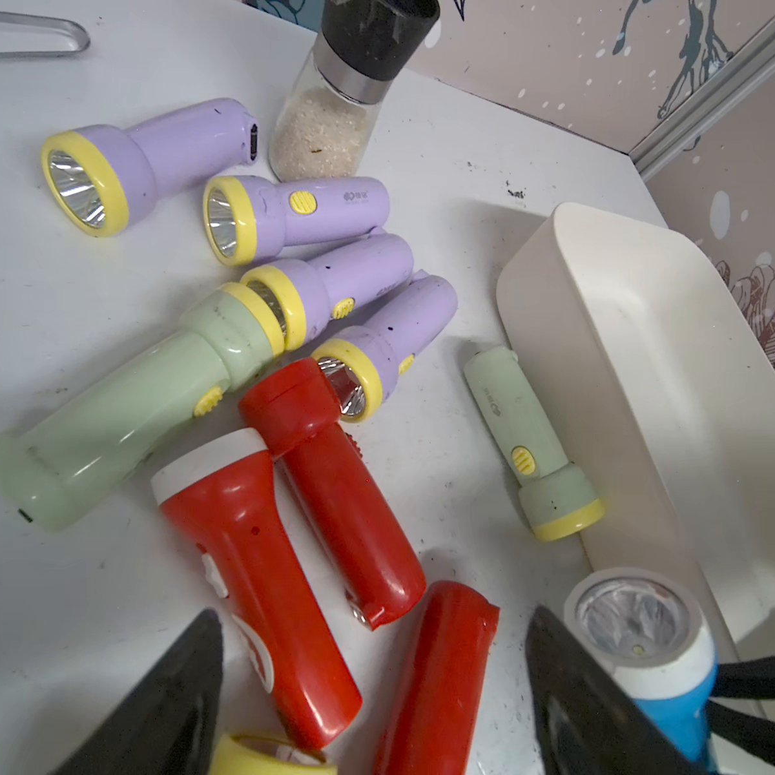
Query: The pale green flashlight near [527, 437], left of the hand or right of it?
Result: right
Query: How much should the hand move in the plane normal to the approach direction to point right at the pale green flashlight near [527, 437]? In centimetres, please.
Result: right 10.0 centimetres, down 6.9 centimetres
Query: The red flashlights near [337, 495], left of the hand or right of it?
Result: left
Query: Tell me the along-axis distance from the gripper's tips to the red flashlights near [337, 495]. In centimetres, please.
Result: 9.5 centimetres
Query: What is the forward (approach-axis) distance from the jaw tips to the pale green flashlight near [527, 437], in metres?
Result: 0.171 metres
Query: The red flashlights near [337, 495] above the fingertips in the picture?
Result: yes
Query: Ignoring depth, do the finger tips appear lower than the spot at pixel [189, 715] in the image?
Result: no
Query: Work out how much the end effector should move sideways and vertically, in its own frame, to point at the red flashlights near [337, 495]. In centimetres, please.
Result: left 1.6 centimetres, down 4.8 centimetres
